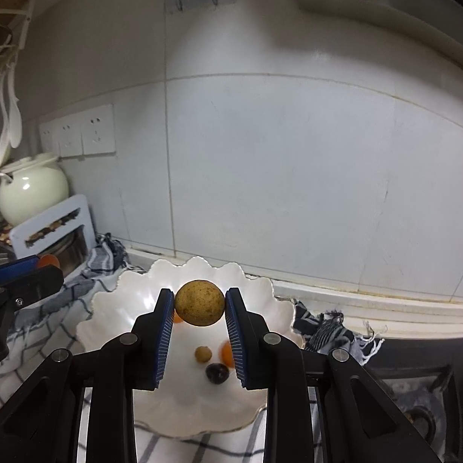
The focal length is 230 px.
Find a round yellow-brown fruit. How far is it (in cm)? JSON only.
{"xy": [199, 300], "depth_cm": 11.4}
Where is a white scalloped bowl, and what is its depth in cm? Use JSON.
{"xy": [188, 405], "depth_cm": 21.9}
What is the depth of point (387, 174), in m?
0.235
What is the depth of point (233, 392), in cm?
22.9
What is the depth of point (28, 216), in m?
0.342
